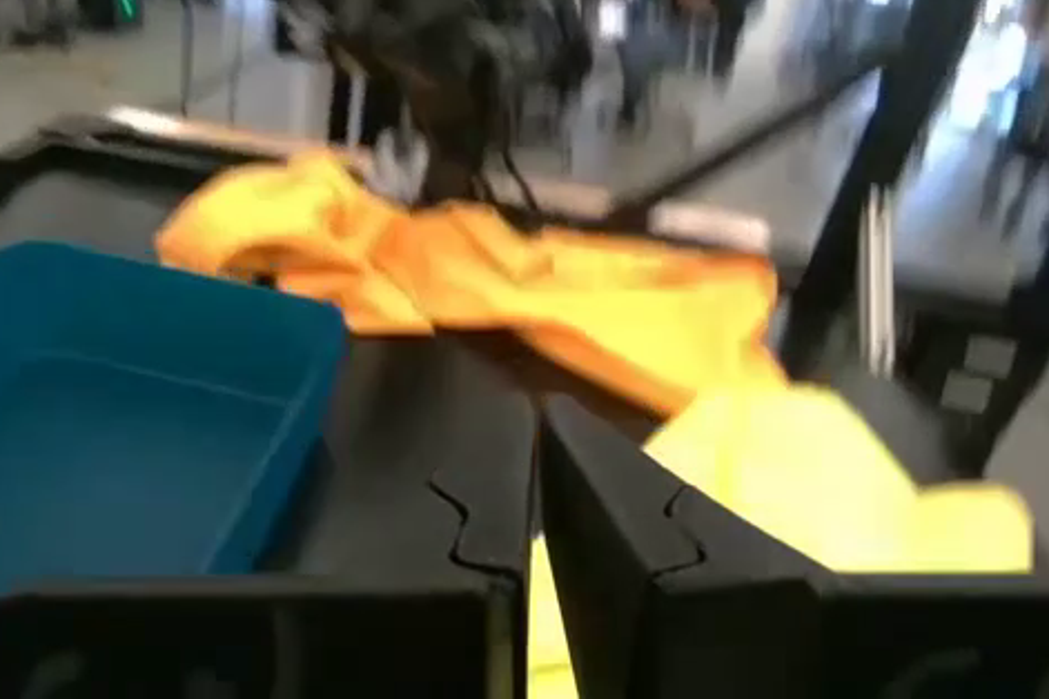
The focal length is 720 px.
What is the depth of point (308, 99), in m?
1.98
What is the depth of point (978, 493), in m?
0.38
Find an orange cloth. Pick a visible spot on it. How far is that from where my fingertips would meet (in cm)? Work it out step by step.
Where the fingertips would meet: at (537, 431), depth ≈ 11.0 cm
Orange cloth: at (646, 312), depth ≈ 55.8 cm
Ahead = object depth - fingertip depth = 55.8 - 11.0 = 44.8 cm
Right of the fingertips ≈ 12.6 cm
Down from the fingertips ≈ -1.4 cm
Distance = √(ahead² + right² + down²) = √(44.8² + 12.6² + (-1.4)²) = 46.6 cm
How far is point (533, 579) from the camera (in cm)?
32.8
